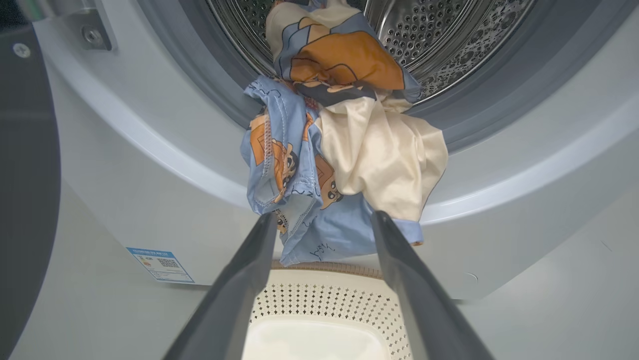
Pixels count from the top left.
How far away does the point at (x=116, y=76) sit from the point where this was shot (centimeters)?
17.3 centimetres
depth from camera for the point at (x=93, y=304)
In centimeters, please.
40.7 centimetres
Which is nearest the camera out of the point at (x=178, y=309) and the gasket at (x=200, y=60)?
the gasket at (x=200, y=60)
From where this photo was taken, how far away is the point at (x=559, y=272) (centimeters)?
52.0 centimetres
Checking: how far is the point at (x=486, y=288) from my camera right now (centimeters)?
39.4 centimetres
